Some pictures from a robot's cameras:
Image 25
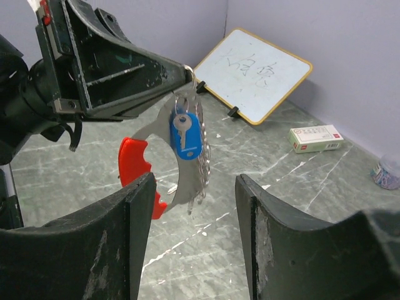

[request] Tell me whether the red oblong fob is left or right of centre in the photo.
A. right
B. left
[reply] B
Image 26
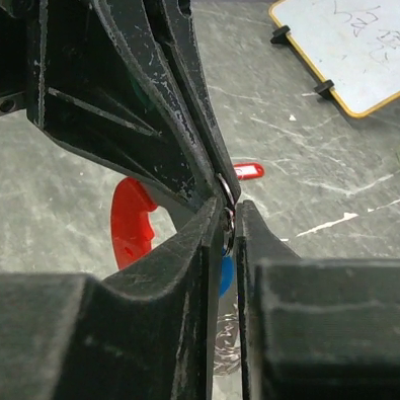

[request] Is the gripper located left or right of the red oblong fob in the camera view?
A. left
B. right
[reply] B
